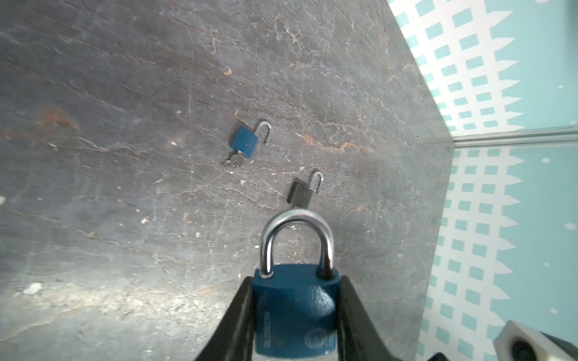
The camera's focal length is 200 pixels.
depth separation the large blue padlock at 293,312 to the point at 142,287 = 10.0 cm
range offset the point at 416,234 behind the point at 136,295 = 34.8 cm
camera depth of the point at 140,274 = 17.7 cm
